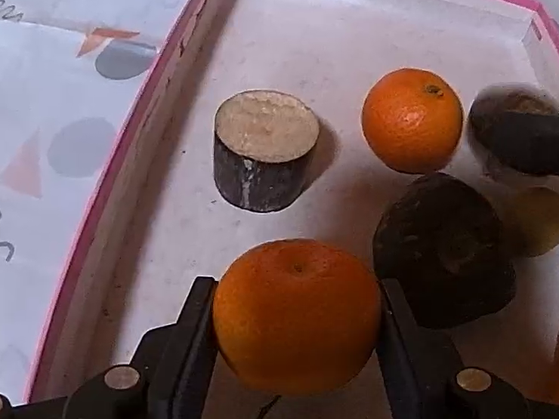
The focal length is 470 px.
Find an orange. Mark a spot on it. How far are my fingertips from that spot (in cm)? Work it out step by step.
Where the fingertips would meet: pixel (293, 288), depth ≈ 13.1 cm
Orange: pixel (296, 306), depth ≈ 9.6 cm
Forward = object depth − fingertip depth = 9.6 − 13.1 = -3.5 cm
Right of the fingertips ≈ 0.1 cm
Down from the fingertips ≈ -0.5 cm
Distance = √(forward² + right² + down²) = √((-3.5)² + 0.1² + (-0.5)²) = 3.5 cm
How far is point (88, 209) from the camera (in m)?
0.119
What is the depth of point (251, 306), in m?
0.097
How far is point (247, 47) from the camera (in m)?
0.216
